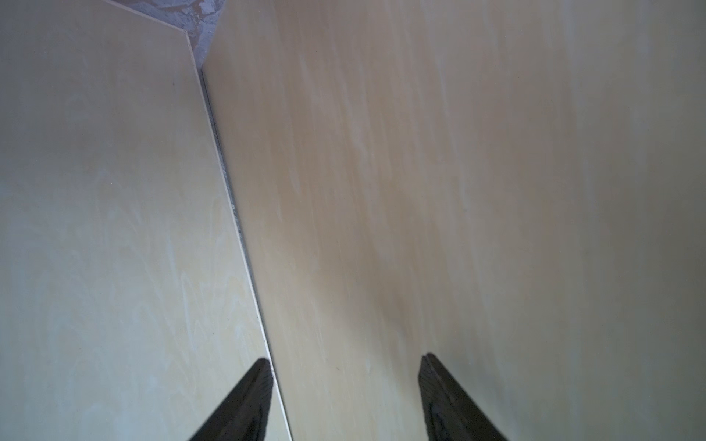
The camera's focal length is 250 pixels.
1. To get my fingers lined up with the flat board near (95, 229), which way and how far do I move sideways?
8 inches left
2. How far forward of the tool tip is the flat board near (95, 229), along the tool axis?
about 5 inches
